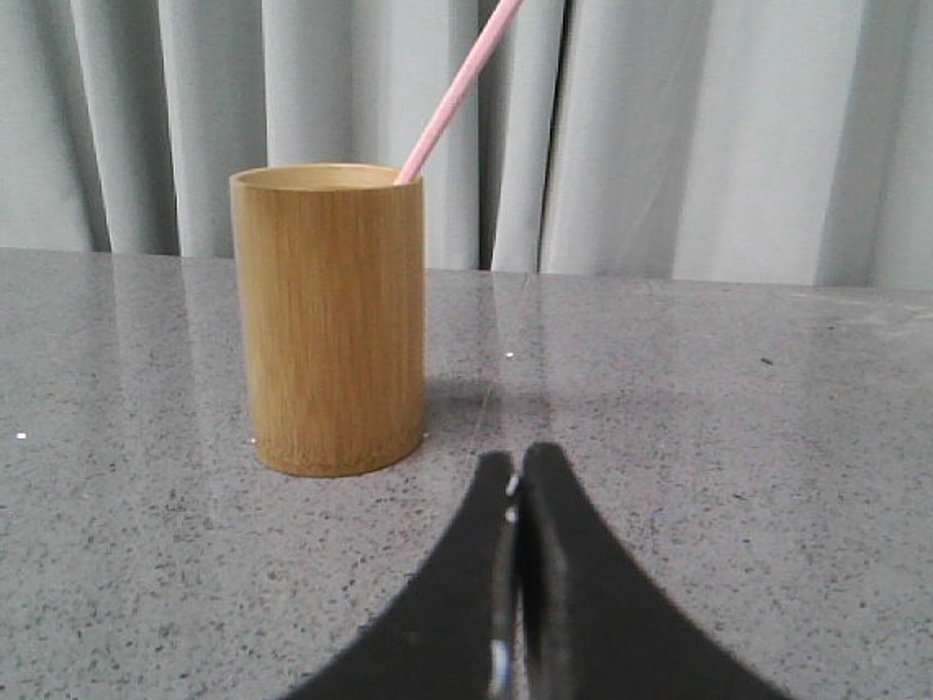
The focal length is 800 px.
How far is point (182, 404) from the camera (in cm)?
42.5
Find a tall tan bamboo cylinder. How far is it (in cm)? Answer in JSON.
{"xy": [324, 233], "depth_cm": 32.3}
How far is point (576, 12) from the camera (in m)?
0.65
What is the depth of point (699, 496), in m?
0.35
